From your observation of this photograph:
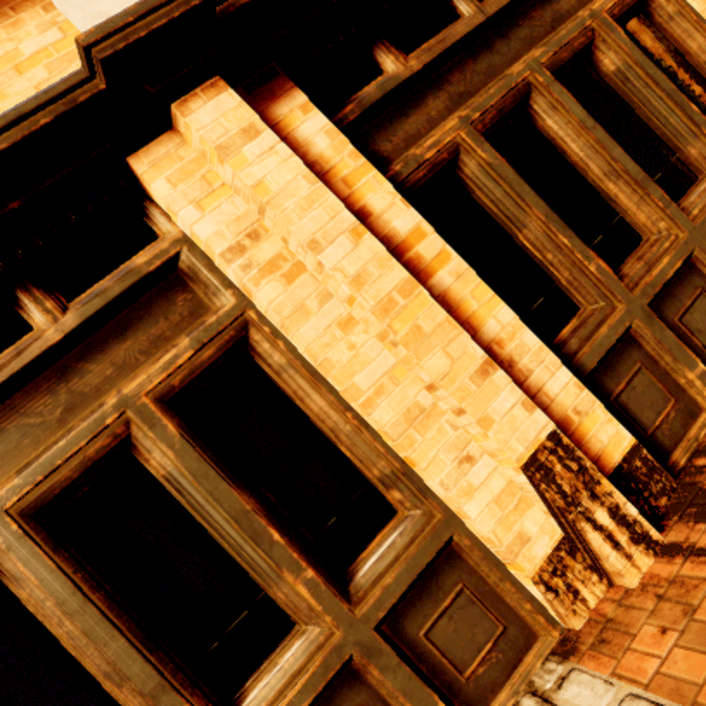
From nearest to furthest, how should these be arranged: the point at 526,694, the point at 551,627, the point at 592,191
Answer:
the point at 526,694 < the point at 551,627 < the point at 592,191

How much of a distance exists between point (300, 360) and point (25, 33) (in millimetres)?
2032

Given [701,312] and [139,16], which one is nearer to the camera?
[139,16]

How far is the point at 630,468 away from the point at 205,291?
2358mm

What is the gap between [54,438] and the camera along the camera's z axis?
7.92ft

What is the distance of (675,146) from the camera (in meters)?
3.97

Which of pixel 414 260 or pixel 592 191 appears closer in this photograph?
pixel 414 260

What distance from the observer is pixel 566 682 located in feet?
7.55

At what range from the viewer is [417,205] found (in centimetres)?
335

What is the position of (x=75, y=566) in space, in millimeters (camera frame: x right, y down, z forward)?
(-1188, 917, 2263)

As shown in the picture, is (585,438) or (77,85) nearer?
(77,85)

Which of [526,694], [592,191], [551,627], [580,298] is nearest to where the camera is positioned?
[526,694]

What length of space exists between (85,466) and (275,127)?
191cm

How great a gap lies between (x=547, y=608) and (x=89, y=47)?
3275 millimetres

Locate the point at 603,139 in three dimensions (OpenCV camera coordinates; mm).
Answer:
(1563, -1324, 3649)

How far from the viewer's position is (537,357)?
115 inches

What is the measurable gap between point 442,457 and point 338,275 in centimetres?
99

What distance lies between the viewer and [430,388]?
266cm

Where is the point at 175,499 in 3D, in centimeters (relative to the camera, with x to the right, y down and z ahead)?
(-84, 70, 254)

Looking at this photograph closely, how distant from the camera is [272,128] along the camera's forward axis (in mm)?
2914

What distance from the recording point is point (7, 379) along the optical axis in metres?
2.37

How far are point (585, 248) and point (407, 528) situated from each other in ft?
6.46

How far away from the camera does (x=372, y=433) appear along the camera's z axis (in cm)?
272
